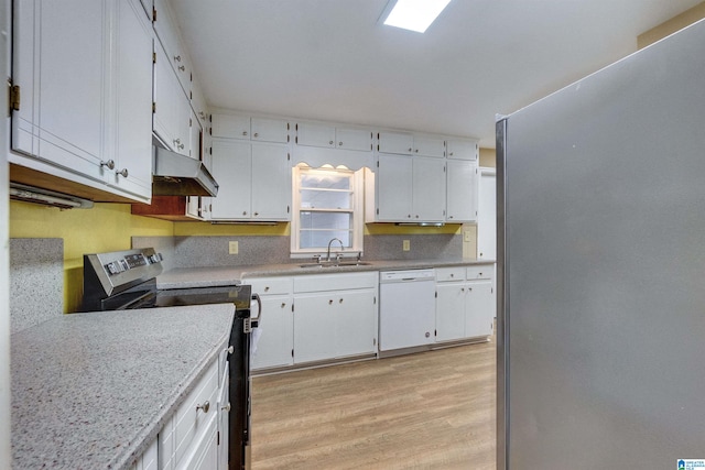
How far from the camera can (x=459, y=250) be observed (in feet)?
12.8

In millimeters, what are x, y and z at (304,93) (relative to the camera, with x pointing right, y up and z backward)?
(-392, 1163, -2449)

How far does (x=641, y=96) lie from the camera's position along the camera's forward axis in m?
0.61

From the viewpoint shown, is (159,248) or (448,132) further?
(448,132)

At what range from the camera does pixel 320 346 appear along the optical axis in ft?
8.90

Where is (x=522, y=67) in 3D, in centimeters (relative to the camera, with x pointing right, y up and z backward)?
(120, 118, -210)

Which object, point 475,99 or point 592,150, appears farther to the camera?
point 475,99

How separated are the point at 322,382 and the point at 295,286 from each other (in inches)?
32.1

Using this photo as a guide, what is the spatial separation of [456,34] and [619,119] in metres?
1.42

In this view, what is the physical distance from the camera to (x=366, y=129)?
3191mm

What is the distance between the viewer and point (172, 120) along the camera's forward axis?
1611 millimetres

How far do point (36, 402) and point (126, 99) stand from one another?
945 millimetres

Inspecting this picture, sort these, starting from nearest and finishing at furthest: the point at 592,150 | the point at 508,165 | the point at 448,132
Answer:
the point at 592,150
the point at 508,165
the point at 448,132

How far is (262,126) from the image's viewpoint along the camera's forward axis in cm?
285

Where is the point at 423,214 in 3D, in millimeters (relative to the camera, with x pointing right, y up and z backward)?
(813, 240, -3424)

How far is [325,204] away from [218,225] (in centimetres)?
113

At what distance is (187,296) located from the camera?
5.47ft

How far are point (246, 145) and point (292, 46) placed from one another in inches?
46.0

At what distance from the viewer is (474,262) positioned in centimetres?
329

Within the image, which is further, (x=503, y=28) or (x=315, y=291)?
(x=315, y=291)

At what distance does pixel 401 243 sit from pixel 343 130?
1478 millimetres

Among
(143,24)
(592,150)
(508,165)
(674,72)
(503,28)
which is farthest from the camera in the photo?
(503,28)

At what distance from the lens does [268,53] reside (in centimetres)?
193
